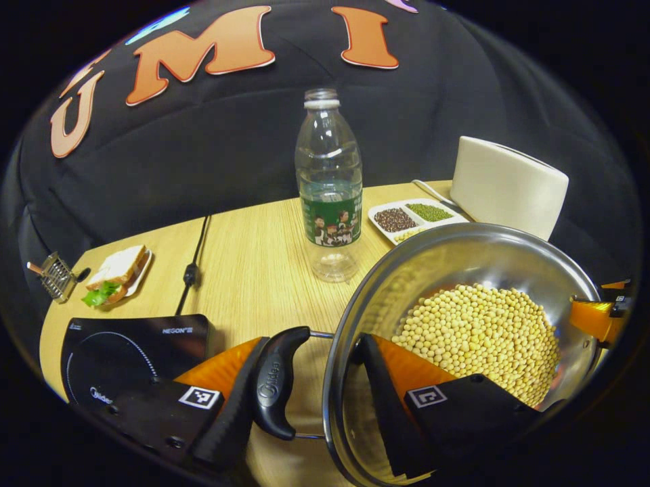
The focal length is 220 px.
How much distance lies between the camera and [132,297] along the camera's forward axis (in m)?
0.239

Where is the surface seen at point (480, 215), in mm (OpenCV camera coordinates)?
(282, -58, 316)

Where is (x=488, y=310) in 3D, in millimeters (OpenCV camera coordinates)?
(175, 78, 171)

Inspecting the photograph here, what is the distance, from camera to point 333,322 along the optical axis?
0.221 meters

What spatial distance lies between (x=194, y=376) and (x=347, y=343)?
89 mm

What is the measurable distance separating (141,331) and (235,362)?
0.145 m

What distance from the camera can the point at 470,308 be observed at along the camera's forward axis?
0.178m

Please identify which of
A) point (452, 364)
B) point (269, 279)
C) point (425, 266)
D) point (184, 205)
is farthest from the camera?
point (184, 205)

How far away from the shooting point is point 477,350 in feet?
0.454

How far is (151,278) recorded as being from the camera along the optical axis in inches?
11.03

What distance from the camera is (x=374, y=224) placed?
360 millimetres

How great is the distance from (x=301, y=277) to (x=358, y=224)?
113mm

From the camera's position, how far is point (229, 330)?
20.8 cm

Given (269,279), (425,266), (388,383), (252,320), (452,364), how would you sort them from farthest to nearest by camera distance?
(269,279) → (252,320) → (425,266) → (452,364) → (388,383)

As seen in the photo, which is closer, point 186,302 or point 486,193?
point 186,302

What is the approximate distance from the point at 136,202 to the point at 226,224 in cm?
30.5

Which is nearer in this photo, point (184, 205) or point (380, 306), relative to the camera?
point (380, 306)

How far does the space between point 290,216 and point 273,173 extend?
0.428 feet

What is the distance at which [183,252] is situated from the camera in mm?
339

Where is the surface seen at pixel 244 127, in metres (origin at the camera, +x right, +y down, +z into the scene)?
(-0.164, -0.278, 0.370)

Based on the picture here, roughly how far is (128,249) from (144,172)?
0.762 feet

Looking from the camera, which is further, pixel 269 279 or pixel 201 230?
pixel 201 230

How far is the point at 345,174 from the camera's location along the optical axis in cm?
18.7
